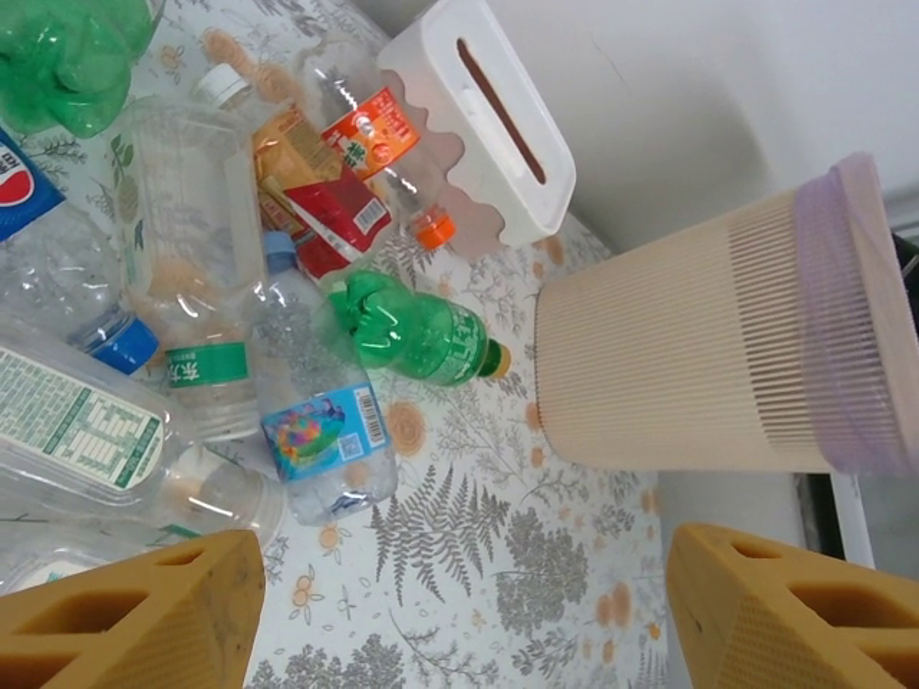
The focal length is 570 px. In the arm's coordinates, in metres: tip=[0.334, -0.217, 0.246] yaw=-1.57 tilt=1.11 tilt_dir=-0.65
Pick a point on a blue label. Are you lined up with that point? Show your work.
Blue label: pixel (333, 429)
Spot straight below the gripper: (37, 557)
Gap right in the image ≈ 0.101 m
Gap up in the image ≈ 0.060 m
Image right, in the arm's axes = (cos(yaw), sin(yaw)) = (cos(-1.57), sin(-1.57)) = (0.001, -1.000)
Image up, in the arm's axes = (-sin(yaw), cos(yaw)) = (1.000, 0.001)
Move = gap right · image right + gap up · image up = 0.101 · (0.001, -1.000) + 0.060 · (1.000, 0.001) = (0.060, -0.101) m
Goal = tip + move = (0.334, -0.217) + (0.060, -0.101) = (0.394, -0.318) m
Distance to move = √(0.060² + (-0.101)²) = 0.117 m
Lined up (within 0.02 m)? 0.117 ≥ 0.02, so no
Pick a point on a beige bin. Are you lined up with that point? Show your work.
Beige bin: pixel (744, 340)
Spot straight below the gripper: (37, 557)
Gap right in the image ≈ 0.375 m
Gap up in the image ≈ 0.149 m
Image right, in the arm's axes = (cos(yaw), sin(yaw)) = (cos(-1.57), sin(-1.57)) = (0.001, -1.000)
Image up, in the arm's axes = (-sin(yaw), cos(yaw)) = (1.000, 0.001)
Move = gap right · image right + gap up · image up = 0.375 · (0.001, -1.000) + 0.149 · (1.000, 0.001) = (0.149, -0.375) m
Goal = tip + move = (0.334, -0.217) + (0.149, -0.375) = (0.483, -0.592) m
Distance to move = √(0.149² + (-0.375)²) = 0.404 m
Lined up (within 0.02 m)? 0.404 ≥ 0.02, so no
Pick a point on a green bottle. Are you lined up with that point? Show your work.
Green bottle: pixel (425, 338)
Spot straight below the gripper: (37, 557)
Gap right in the image ≈ 0.174 m
Gap up in the image ≈ 0.132 m
Image right, in the arm's axes = (cos(yaw), sin(yaw)) = (cos(-1.57), sin(-1.57)) = (0.001, -1.000)
Image up, in the arm's axes = (-sin(yaw), cos(yaw)) = (1.000, 0.001)
Move = gap right · image right + gap up · image up = 0.174 · (0.001, -1.000) + 0.132 · (1.000, 0.001) = (0.132, -0.174) m
Goal = tip + move = (0.334, -0.217) + (0.132, -0.174) = (0.466, -0.391) m
Distance to move = √(0.132² + (-0.174)²) = 0.218 m
Lined up (within 0.02 m)? 0.218 ≥ 0.02, so no
